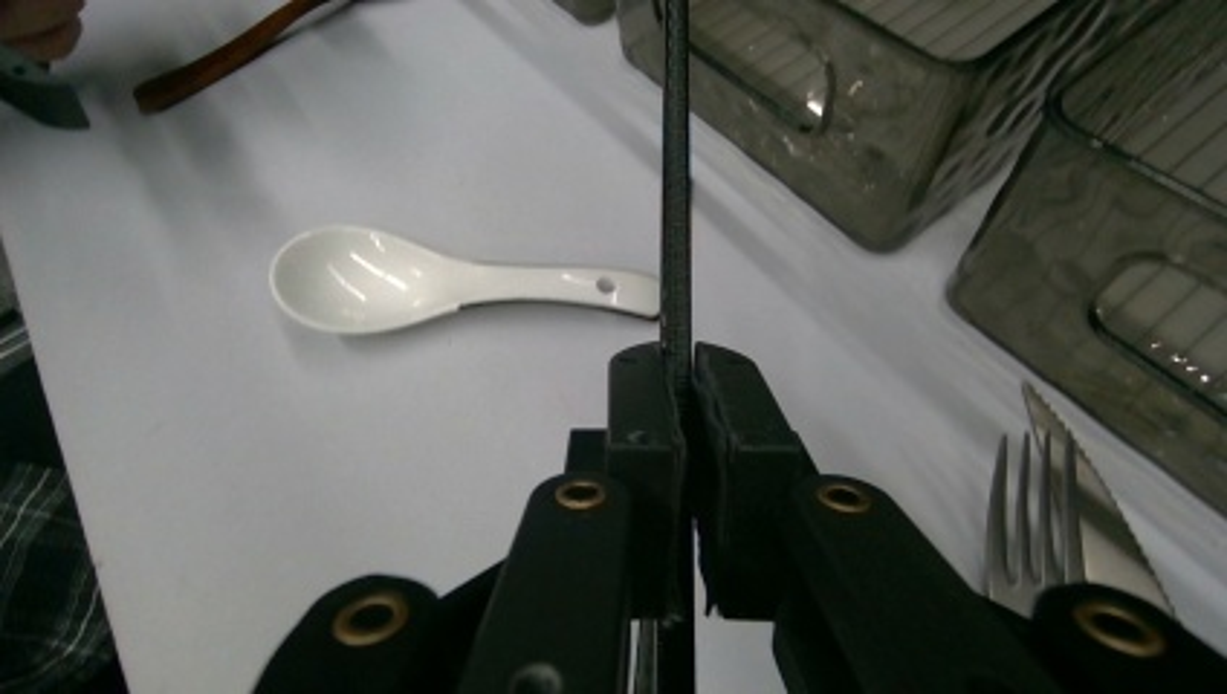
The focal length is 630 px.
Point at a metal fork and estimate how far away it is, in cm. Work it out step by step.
Position in the image: (1025, 571)
Edge pixels: (988, 526), (1077, 526)
Apparent size = 1077 − 988 = 89 px
True size ≈ 2.3 cm
Depth = focal length × true size ÷ apparent size = 630 × 2.3 ÷ 89 = 16.3 cm
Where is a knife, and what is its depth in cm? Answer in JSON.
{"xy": [1118, 568], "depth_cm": 15.9}
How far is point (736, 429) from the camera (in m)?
0.08
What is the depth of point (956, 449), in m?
0.18
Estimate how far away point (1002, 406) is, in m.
0.18
